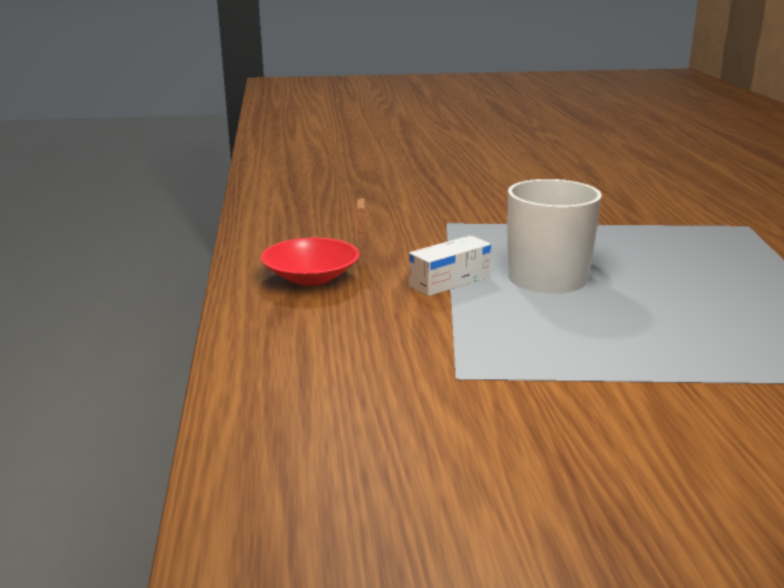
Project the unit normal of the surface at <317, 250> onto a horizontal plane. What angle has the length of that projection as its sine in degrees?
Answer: 42
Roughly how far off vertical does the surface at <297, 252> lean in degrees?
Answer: 48
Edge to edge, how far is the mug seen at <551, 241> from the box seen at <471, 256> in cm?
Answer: 1.8
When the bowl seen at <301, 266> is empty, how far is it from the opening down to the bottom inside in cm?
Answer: 2.6
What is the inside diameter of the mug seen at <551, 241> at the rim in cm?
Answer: 9.2
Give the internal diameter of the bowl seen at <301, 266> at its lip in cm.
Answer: 10.1
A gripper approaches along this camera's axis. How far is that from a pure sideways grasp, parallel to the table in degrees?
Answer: 24
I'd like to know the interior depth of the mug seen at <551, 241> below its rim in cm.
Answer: 9.7
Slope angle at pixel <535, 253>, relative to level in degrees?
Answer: 87
